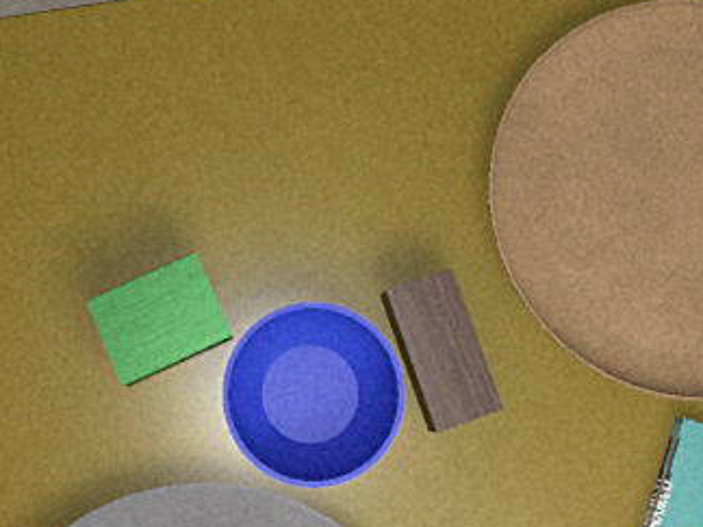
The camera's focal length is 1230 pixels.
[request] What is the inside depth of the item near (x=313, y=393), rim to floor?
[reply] roughly 3 centimeters
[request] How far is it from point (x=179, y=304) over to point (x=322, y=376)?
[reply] roughly 9 centimeters
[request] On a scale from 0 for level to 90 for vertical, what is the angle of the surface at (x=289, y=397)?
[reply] roughly 0 degrees
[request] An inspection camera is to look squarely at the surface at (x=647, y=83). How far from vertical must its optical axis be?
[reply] roughly 0 degrees
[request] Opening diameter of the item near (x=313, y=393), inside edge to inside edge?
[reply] roughly 9 centimeters
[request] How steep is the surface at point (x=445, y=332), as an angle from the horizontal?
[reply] roughly 0 degrees
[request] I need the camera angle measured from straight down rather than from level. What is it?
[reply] roughly 8 degrees
